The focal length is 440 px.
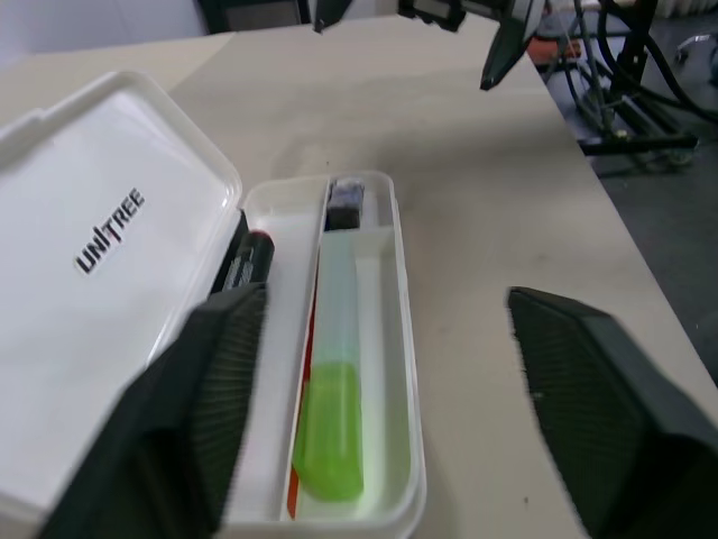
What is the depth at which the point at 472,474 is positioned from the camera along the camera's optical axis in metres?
0.140

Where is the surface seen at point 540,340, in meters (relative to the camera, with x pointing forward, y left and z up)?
(0.089, -0.037, -0.014)

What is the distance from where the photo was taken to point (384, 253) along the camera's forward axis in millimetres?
228

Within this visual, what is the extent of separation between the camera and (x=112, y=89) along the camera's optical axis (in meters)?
0.210

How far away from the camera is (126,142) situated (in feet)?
0.675

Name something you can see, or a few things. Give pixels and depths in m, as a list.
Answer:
- green marker [331,393]: 0.140 m
- red marker [249,257]: 0.212 m

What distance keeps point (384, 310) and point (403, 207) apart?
0.277 feet

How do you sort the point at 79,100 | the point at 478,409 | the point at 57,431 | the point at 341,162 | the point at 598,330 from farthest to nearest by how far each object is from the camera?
the point at 341,162, the point at 79,100, the point at 478,409, the point at 57,431, the point at 598,330

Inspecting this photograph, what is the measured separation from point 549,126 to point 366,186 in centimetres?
15.7

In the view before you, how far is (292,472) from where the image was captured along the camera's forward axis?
145mm

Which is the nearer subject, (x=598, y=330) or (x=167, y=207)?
(x=598, y=330)

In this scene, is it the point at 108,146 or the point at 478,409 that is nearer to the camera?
the point at 478,409

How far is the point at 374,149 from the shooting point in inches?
12.87

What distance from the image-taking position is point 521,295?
10.0 cm

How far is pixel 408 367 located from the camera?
15.9 cm

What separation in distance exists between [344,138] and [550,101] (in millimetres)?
173

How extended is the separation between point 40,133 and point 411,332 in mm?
166

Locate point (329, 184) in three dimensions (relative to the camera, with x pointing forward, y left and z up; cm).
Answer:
(26.5, 1.7, 5.1)
